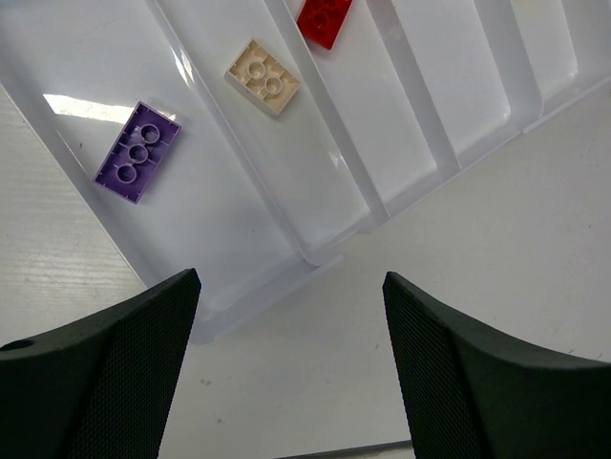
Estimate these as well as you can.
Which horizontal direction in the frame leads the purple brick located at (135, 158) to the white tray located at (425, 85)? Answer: right
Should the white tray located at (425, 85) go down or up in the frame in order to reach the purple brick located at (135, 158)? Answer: down
